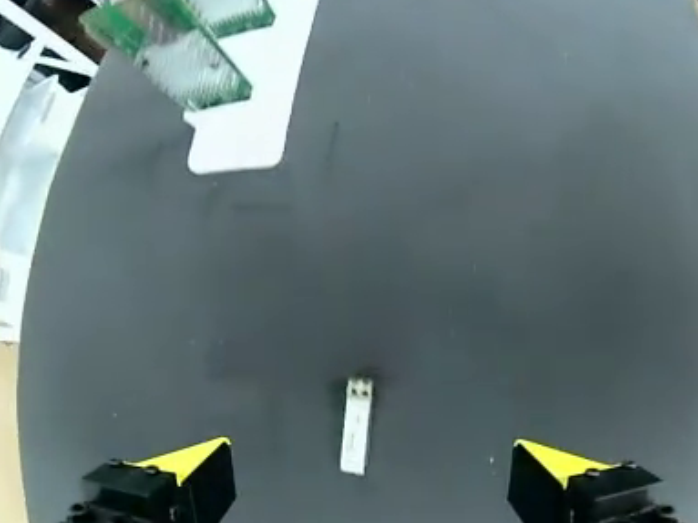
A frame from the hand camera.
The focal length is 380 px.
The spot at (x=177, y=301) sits 26.0 cm from the camera.
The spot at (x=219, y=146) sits 27.6 cm from the camera.
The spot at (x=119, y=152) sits 31.6 cm from the camera.
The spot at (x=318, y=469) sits 21.0 cm from the camera.
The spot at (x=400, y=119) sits 24.7 cm from the camera.
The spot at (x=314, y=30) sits 28.7 cm from the camera.
